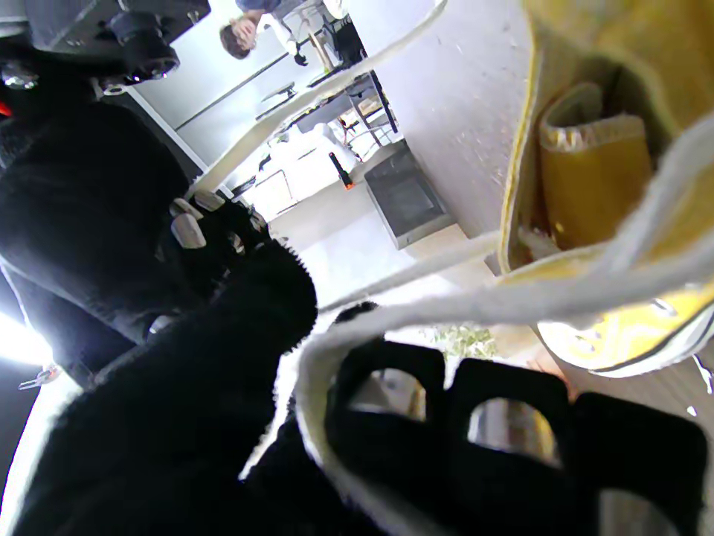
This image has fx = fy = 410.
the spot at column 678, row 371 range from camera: 19.2 cm.
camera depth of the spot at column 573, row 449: 6.0 cm.
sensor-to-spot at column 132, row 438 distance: 5.5 cm.
